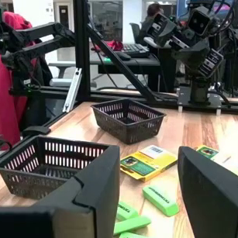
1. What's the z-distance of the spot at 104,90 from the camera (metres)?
about 0.856 metres
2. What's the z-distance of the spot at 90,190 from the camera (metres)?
about 0.068 metres
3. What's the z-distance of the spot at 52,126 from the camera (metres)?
about 0.619 metres
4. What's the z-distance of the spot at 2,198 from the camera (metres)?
about 0.368 metres
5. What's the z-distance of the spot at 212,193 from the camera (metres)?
about 0.071 metres
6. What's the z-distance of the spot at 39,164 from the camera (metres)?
about 0.439 metres
